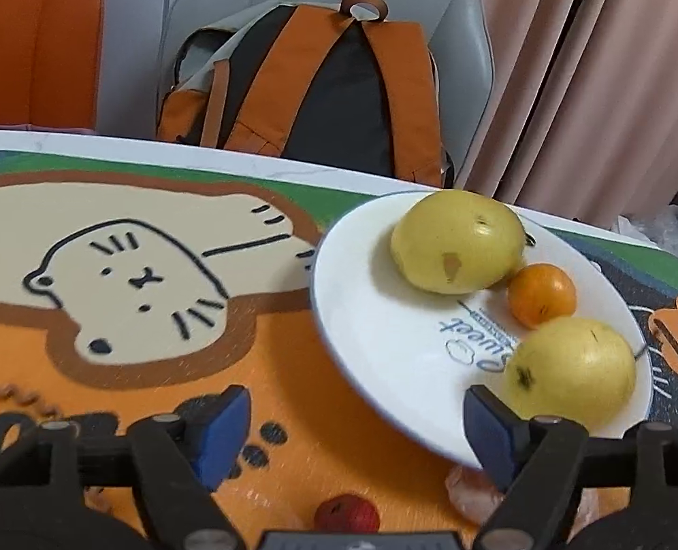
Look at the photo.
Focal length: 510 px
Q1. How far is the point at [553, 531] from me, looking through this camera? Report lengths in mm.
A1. 61 mm.

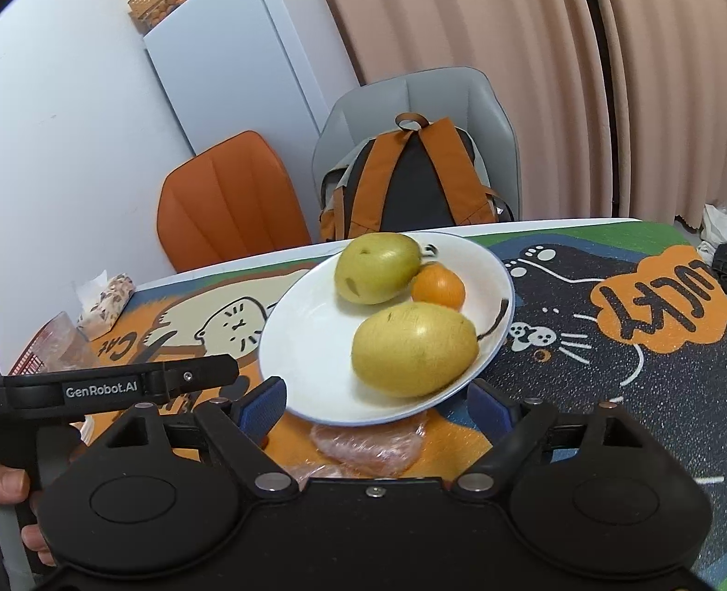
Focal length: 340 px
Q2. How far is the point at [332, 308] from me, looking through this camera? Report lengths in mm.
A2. 328 mm.

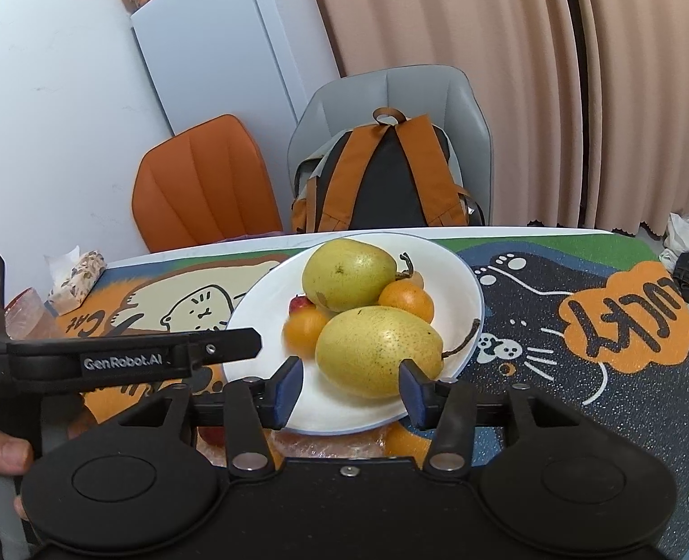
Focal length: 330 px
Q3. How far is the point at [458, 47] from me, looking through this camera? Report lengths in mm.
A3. 997 mm.

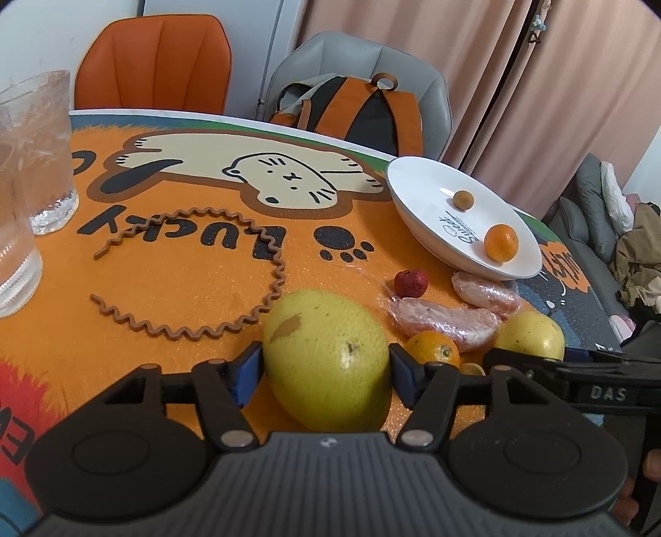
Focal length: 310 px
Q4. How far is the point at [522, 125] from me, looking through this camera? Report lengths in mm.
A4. 1267 mm.

